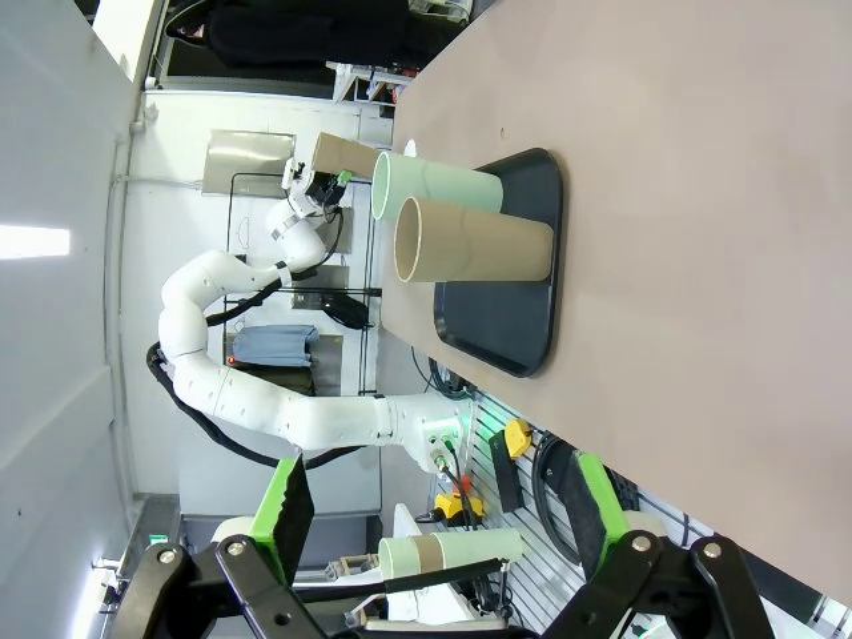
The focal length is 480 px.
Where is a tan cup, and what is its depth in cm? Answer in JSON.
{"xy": [445, 242], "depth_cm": 43.9}
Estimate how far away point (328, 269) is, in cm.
419.0
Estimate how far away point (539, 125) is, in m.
0.523
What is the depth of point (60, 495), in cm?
249.4
